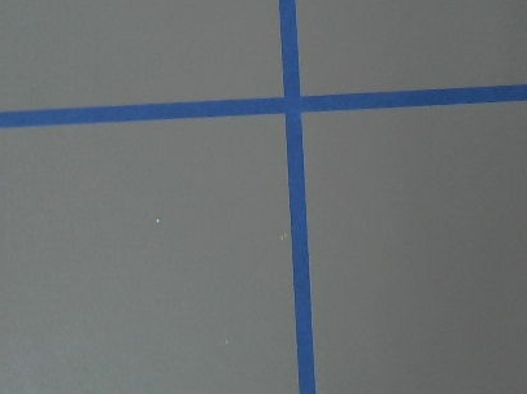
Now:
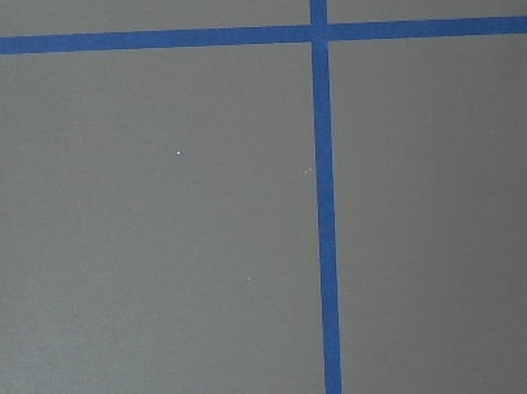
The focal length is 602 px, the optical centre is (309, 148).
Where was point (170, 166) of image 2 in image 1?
[150, 234]
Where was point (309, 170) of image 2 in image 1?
[284, 236]
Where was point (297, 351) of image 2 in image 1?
out of view
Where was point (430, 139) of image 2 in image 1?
[399, 204]
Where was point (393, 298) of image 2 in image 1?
[367, 359]
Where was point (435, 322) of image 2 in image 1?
[408, 381]
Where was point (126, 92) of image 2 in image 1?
[107, 163]
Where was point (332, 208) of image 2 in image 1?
[307, 272]
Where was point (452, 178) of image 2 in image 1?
[421, 242]
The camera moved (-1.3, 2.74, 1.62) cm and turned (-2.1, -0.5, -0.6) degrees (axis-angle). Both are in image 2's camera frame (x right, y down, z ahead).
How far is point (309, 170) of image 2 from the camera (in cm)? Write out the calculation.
In image 1: (284, 236)
Lens distortion: small
Without the rotation = (284, 236) rotated by (2.1, 0.5, 0.6) degrees = (289, 213)
Shift in y = 213 - 170 = 43 px
Pixels from centre = 213 - 148 = 65 px
Depth = (focal length × move down - pixels from centre × move ahead) / shift = (602 × 2.74 - 65 × 1.62) / 43 = (1649.48 - 105.3) / 43 = 1544.18 / 43 = 35.9 cm
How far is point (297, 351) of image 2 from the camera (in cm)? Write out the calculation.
In image 1: out of view, so can't triangulate
Estimated depth ≈ 37.1 cm
